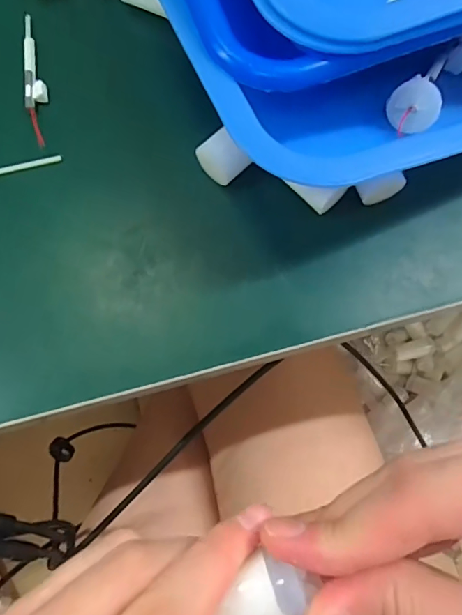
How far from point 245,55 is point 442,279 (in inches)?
5.12

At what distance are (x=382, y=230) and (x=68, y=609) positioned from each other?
18.9 cm

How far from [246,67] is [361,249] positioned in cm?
9.7

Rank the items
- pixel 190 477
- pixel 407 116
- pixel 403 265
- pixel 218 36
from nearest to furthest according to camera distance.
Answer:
1. pixel 218 36
2. pixel 407 116
3. pixel 403 265
4. pixel 190 477

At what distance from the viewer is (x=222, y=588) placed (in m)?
0.12

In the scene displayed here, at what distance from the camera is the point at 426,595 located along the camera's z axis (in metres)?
0.11

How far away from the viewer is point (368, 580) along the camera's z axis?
117mm

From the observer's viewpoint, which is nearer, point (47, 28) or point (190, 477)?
point (47, 28)

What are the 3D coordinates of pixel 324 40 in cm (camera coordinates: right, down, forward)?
(3.4, -9.6, 16.5)

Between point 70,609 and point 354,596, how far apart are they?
70 mm

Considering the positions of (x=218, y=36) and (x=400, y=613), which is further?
(x=218, y=36)

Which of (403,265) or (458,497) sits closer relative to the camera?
(458,497)

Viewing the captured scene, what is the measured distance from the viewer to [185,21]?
0.18 m

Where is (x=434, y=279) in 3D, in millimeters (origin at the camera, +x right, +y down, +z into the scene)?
(95, -13, 214)

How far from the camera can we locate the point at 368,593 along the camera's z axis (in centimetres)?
11.6

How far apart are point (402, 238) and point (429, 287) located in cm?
2.6

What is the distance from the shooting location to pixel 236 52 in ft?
0.56

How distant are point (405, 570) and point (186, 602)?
0.183ft

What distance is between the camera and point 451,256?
21.5cm

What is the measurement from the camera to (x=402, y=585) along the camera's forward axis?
0.12m

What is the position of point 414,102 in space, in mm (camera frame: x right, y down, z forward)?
(78, -87, 194)

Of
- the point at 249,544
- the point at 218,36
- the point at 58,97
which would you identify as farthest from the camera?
the point at 58,97

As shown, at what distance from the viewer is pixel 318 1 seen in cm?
16.5
